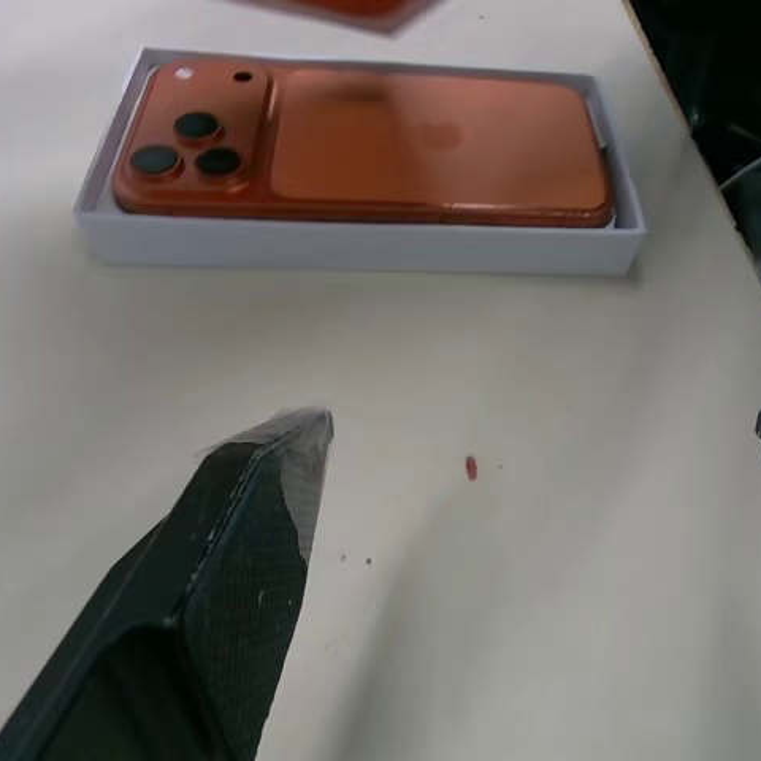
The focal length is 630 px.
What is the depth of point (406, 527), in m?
0.171
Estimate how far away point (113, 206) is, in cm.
20.5
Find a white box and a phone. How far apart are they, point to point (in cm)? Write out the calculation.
White box: at (119, 237), depth ≈ 19.9 cm
Phone: at (232, 135), depth ≈ 21.2 cm
Difference in the image plane ≈ 4.9 cm
Depth difference = 21.2 - 19.9 = 1.3 cm
Distance = √(difference in the image plane² + depth difference²) = √(4.9² + 1.3²) = 5.1 cm
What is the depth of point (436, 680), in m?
0.151
